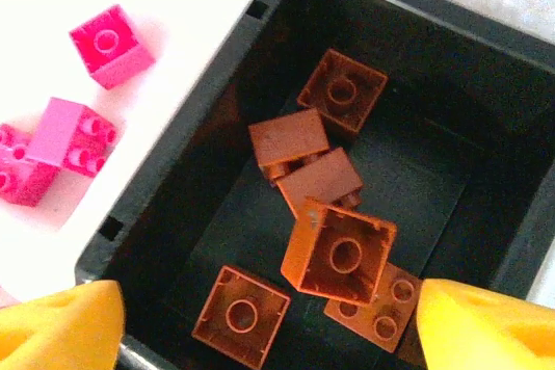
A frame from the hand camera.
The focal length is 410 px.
Verify: TCP axis passes within 4cm of the pink lego at pixel (112, 51). Reply YES or NO.
NO

For the orange-brown lego at pixel (239, 321), give the up-or-down offset from the gripper's boresight in the wrist image. Measure in centimeters. Just the number. Positive means down.
+6.8

How far is the pink lego at pixel (112, 51) beyond where the jaws currently end, along the gripper axis? Measure in centimeters. Just the number.
14.3

Determine the axial distance between the fingertips and the pink brick at pixel (3, 168). Measure in centimeters. Just the number.
11.1

Left/right offset of the pink brick at pixel (3, 168) with respect to the end effector? Measure in centimeters. Just the number. Use signs: + is right.
-13.3

